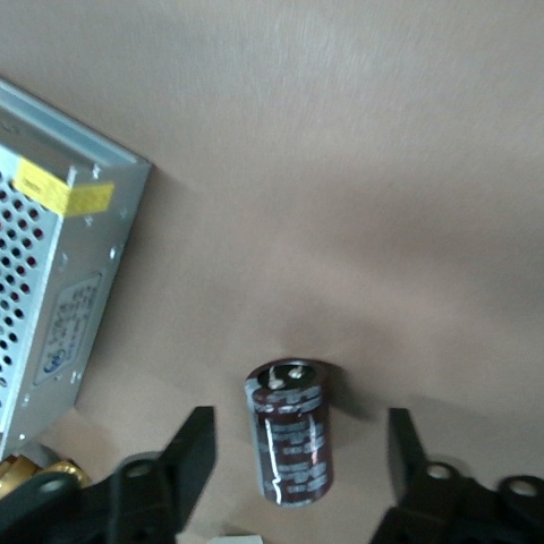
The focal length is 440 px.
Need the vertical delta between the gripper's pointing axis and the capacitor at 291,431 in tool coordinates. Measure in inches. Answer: up 0.5
